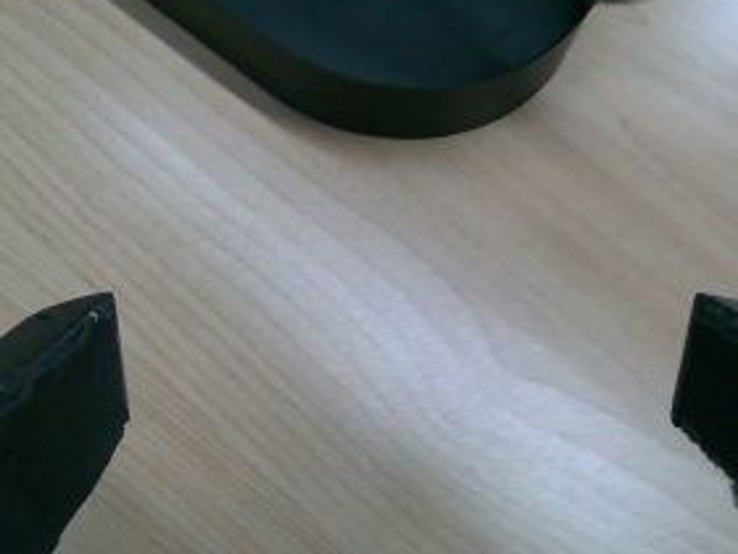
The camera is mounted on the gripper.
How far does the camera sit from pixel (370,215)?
20 centimetres
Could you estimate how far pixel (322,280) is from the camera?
19 centimetres
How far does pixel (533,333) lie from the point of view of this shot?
19 centimetres
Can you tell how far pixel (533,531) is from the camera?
17 centimetres
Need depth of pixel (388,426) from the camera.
18 centimetres
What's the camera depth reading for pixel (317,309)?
19 centimetres
